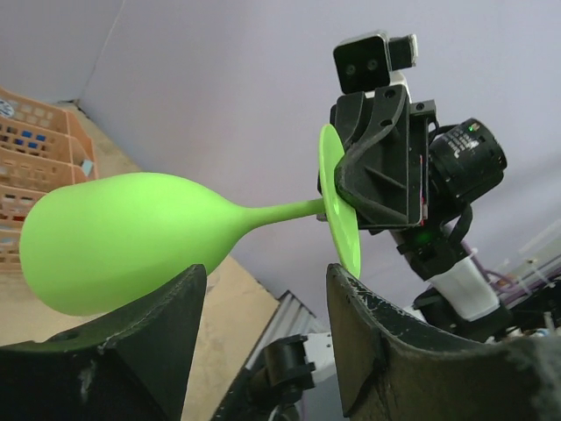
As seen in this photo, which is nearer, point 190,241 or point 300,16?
point 190,241

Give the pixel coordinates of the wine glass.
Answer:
(123, 237)

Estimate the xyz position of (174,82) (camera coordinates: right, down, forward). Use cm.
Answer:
(-25.4, -30.3, 78.1)

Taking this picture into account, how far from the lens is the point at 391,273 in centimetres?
78.9

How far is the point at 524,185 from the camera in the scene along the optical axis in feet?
2.19

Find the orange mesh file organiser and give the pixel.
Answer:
(39, 140)

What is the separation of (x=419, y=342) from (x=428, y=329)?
0.01 m

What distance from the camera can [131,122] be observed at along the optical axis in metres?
0.85

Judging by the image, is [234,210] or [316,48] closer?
[234,210]

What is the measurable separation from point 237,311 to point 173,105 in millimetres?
495

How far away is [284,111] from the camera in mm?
725

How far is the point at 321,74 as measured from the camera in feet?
2.24

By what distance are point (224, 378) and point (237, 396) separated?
42 millimetres

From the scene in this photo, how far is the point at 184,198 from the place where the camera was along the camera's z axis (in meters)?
0.18

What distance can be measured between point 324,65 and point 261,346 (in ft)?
1.89

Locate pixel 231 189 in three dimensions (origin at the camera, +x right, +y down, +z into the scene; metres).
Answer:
(-0.128, -0.057, 0.822)

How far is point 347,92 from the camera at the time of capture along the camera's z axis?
289 millimetres

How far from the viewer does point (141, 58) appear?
2.588ft
